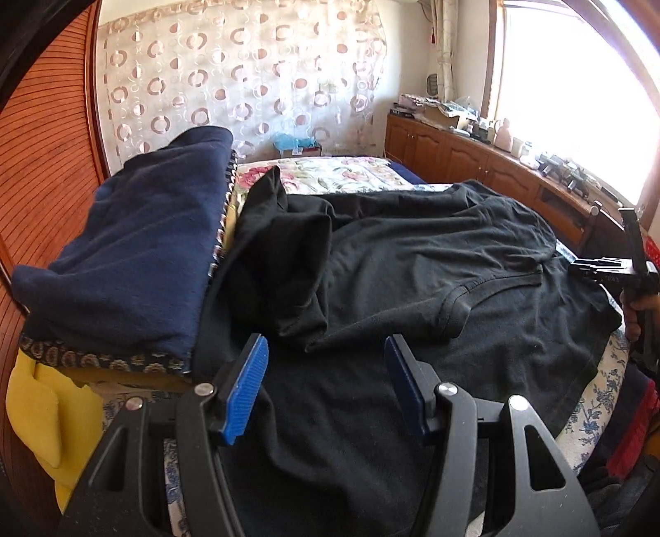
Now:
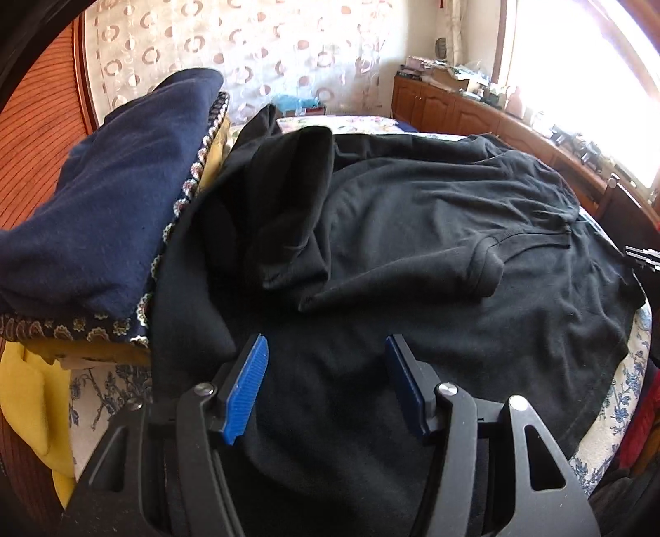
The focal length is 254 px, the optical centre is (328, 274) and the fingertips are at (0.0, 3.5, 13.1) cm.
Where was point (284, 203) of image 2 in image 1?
[294, 273]
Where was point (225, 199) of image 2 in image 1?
[245, 264]
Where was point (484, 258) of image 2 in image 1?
[451, 308]
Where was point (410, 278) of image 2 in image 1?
[389, 327]
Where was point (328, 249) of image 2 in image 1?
[326, 304]
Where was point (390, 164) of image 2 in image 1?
[378, 224]
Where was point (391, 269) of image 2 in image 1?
[375, 319]
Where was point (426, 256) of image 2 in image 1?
[403, 308]
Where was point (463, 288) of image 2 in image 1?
[432, 333]
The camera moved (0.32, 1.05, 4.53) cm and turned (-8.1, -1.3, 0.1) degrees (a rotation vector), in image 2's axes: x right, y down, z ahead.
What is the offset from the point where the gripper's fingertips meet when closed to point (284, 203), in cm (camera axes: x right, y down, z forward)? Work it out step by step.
Match in image 1: (294, 273)
Lens distortion: too large to triangulate
Estimated depth ≈ 12.0 cm
Right of the camera = (x - centre x) × depth / focal length = (284 - 328) × 12.0 / 254 = -2.1 cm
Down from the camera = (y - centre y) × depth / focal length = (203 - 274) × 12.0 / 254 = -3.4 cm
Offset = (right, down, depth) - fingertips = (-2.1, -3.4, 12.0) - (0.0, 3.5, 13.1) = (-2.1, -6.9, -1.1) cm
Would closing now pinch that exact spot? no
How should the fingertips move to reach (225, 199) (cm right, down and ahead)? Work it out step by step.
Match in image 1: (245, 264)
Lens distortion: too large to triangulate
Estimated depth ≈ 13.8 cm
Right of the camera ≈ -6.2 cm
Down from the camera ≈ -4.5 cm
Offset = (right, down, depth) - fingertips = (-6.2, -4.5, 13.8) - (0.0, 3.5, 13.1) = (-6.2, -8.0, 0.7) cm
Would closing now pinch that exact spot? no
